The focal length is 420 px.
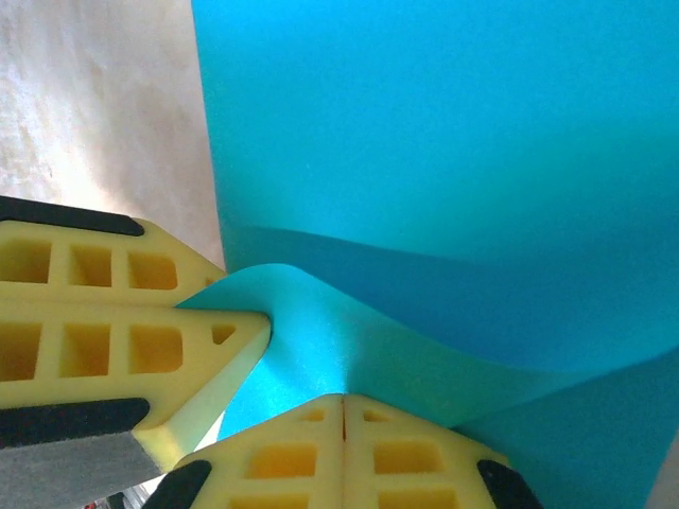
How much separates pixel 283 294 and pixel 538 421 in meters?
0.056

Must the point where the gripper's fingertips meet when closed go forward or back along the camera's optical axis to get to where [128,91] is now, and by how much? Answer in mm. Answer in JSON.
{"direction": "forward", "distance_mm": 35}

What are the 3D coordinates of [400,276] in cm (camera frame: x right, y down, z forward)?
(1.1, 0.3, 7.4)

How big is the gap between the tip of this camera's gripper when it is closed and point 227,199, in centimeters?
5.9

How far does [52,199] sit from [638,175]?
26.6 centimetres

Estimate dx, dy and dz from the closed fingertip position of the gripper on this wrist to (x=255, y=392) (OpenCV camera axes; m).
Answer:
(-0.024, 0.002, 0.023)

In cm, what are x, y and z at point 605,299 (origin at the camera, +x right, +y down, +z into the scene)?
(3.4, 0.5, 5.2)

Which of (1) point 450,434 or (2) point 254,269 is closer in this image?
(1) point 450,434

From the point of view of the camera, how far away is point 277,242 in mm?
95

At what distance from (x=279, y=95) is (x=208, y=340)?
0.053 meters

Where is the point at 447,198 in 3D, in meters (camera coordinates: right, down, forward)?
(0.016, -0.009, 0.064)

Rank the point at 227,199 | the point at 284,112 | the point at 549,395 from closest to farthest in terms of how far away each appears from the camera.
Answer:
the point at 549,395 → the point at 284,112 → the point at 227,199

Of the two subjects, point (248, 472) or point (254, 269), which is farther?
point (254, 269)

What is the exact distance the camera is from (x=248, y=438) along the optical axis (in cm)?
7.1

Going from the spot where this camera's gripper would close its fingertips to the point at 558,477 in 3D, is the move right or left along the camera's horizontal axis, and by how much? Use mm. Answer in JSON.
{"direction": "right", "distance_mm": 33}

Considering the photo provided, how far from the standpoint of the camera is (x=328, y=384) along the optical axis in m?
0.094

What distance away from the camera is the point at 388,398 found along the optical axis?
8.3cm

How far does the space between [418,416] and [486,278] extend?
0.107ft

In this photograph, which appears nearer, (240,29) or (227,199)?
(240,29)

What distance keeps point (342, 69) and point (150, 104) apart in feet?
0.250

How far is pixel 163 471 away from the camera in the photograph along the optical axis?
0.091m

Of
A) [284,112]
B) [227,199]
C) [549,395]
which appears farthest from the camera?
[227,199]

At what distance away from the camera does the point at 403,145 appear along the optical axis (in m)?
0.067

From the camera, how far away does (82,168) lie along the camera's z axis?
179 millimetres

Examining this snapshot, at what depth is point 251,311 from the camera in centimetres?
10.0

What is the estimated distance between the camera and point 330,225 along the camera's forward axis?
3.23 inches

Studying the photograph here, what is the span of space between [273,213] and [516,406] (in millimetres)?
61
